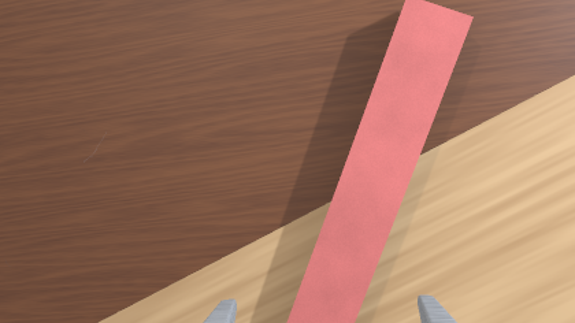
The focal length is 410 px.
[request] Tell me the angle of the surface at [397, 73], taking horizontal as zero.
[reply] 0 degrees.
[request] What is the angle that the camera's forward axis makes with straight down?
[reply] 10 degrees.
